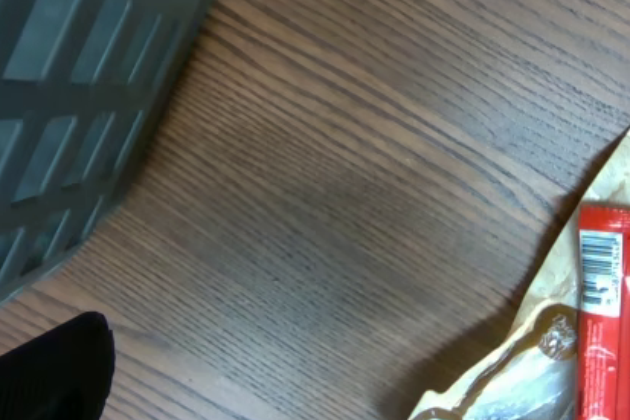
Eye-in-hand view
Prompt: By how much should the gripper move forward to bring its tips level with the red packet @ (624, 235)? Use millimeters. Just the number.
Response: 92

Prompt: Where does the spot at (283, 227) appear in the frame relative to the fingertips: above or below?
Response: above

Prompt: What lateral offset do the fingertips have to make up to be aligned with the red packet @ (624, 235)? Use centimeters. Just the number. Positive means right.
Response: +10.2

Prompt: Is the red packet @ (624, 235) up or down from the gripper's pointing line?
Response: down

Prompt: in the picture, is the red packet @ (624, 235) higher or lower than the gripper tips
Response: higher

